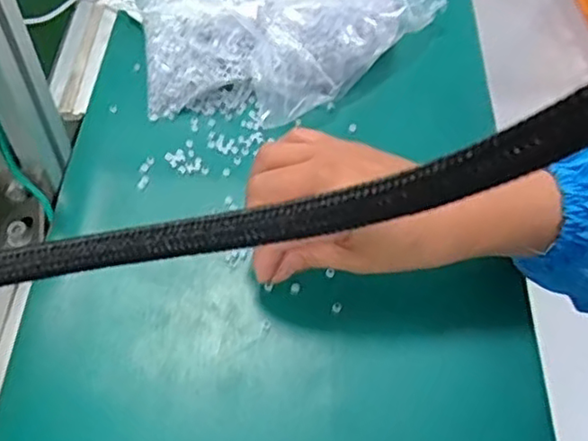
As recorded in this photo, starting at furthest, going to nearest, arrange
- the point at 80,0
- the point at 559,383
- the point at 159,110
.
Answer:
the point at 559,383 → the point at 80,0 → the point at 159,110

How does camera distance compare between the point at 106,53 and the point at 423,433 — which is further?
the point at 106,53

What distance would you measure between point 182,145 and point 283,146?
0.352 feet

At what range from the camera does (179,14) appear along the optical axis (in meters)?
0.47

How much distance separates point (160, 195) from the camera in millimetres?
427

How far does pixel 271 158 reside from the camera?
370 mm

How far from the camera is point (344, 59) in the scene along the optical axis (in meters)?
0.48

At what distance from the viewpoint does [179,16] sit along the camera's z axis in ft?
1.55

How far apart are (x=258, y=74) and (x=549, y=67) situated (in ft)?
4.26

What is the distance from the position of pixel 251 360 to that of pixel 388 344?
0.266ft

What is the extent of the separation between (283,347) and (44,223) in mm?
172

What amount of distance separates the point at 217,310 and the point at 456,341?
14.1 centimetres

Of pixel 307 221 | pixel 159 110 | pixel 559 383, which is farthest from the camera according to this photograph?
pixel 559 383

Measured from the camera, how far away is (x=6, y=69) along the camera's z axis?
1.073 ft

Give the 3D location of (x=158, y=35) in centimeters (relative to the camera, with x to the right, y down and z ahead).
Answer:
(-10.2, -13.9, 47.1)

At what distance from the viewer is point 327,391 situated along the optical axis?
0.37m

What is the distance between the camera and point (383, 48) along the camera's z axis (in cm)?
49.0

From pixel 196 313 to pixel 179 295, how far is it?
0.050 feet

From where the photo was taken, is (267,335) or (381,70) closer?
(267,335)

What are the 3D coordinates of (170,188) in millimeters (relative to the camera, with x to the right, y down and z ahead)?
(-85, -22, 431)

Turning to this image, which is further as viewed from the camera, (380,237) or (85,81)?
(85,81)

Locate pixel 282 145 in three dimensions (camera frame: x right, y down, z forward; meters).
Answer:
(-0.007, -0.044, 0.374)

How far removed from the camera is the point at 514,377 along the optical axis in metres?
0.37
